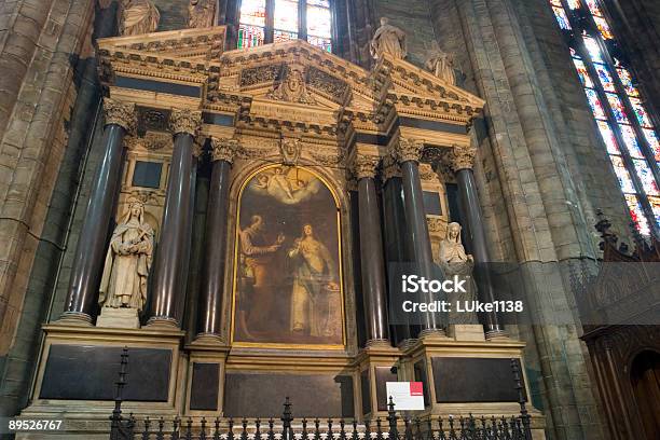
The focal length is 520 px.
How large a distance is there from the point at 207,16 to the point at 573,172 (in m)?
9.34

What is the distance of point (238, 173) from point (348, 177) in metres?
2.46

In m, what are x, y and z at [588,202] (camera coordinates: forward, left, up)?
(12.03, -5.99, 0.41)

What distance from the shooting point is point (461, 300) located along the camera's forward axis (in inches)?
373

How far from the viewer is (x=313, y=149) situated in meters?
11.9

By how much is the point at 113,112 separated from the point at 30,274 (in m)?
3.25

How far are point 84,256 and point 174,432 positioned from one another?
4295mm

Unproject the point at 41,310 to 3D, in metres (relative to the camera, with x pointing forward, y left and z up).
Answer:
(8.71, 4.84, -1.51)

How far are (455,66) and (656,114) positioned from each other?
6.95 m

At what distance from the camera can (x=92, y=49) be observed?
37.1 ft

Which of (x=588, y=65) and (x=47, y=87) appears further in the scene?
(x=588, y=65)

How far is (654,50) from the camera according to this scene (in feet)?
55.4

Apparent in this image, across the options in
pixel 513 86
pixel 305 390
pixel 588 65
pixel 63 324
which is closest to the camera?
pixel 63 324

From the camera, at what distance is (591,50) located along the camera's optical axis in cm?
1714

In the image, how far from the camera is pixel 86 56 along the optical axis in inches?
434

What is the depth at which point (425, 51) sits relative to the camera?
50.2ft

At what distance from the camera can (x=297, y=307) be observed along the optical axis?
10031 millimetres

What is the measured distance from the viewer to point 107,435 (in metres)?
6.94

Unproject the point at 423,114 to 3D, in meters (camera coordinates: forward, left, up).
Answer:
(11.34, -2.04, 2.30)

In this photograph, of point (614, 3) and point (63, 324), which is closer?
point (63, 324)

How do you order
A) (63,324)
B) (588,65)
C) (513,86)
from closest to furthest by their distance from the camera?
(63,324)
(513,86)
(588,65)

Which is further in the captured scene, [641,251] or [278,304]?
[278,304]

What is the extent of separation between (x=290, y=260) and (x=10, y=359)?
5.01 meters
